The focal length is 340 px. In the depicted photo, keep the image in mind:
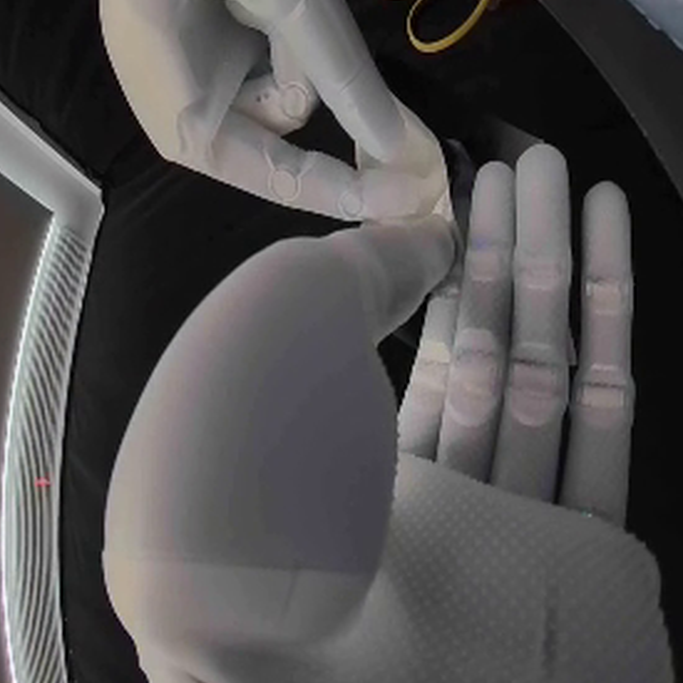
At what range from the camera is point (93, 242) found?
1202 mm

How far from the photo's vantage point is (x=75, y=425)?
3.293 ft

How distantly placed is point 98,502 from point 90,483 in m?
0.07

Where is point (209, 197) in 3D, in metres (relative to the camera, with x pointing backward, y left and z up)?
(-0.910, 0.393, 0.332)

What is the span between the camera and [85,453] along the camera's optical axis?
947 mm

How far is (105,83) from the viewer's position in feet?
2.99

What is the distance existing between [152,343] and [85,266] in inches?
25.27

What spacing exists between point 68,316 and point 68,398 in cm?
25.3

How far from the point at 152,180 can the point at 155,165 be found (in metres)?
0.06

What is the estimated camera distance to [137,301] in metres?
0.97

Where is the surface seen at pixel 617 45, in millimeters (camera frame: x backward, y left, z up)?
(-174, -231, 195)

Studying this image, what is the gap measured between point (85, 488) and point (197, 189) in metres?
0.88

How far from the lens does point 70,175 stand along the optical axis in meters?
1.10

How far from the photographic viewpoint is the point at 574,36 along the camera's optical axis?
223 millimetres

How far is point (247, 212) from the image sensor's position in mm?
824

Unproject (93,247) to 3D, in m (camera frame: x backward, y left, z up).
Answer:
(-1.198, 1.072, 0.295)

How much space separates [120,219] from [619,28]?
4.956 feet

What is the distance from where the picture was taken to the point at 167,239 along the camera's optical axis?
96.3 cm
